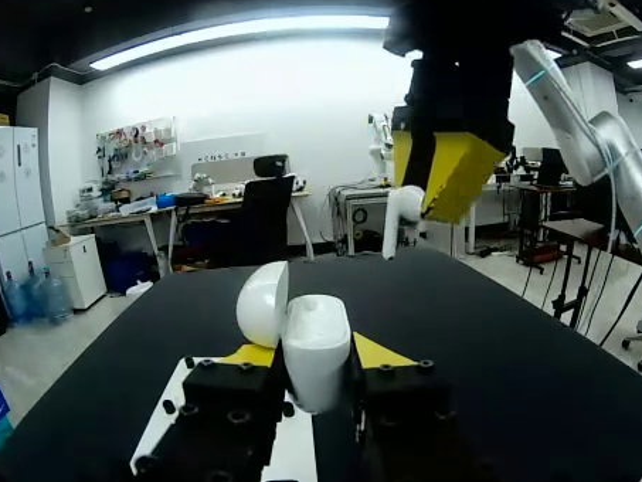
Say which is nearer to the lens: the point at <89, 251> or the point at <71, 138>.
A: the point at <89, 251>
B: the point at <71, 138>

A: the point at <89, 251>

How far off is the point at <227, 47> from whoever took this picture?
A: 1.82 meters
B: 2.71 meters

B: 2.71 meters

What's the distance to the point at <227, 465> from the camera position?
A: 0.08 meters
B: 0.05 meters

B: 0.05 meters

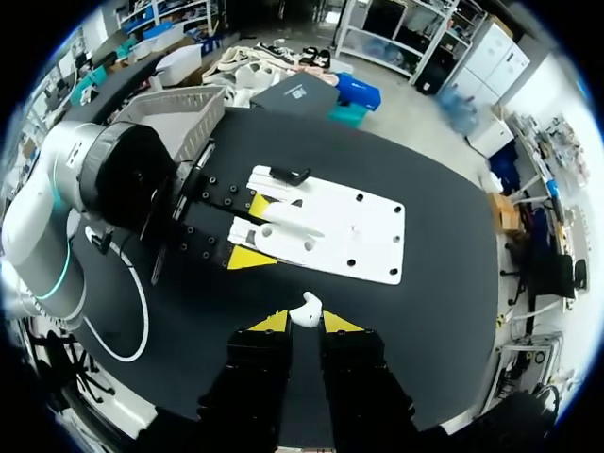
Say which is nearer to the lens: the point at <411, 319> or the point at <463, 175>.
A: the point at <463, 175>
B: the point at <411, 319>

B: the point at <411, 319>

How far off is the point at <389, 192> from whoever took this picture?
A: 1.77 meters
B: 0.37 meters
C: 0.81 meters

B: 0.37 meters

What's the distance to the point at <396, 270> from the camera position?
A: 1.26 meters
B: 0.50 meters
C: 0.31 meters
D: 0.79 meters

C: 0.31 meters

